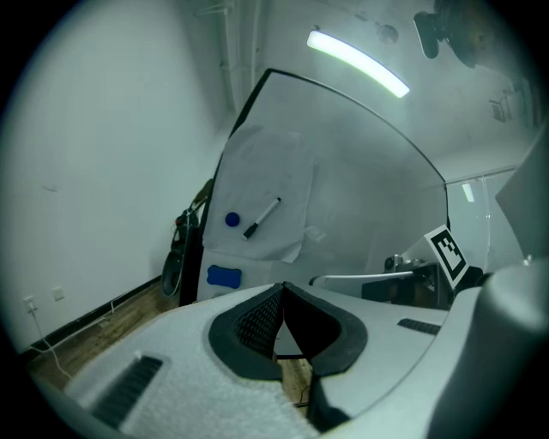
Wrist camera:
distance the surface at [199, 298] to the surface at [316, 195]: 37 centimetres.
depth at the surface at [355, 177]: 32 centimetres.
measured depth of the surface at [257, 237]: 27 centimetres.
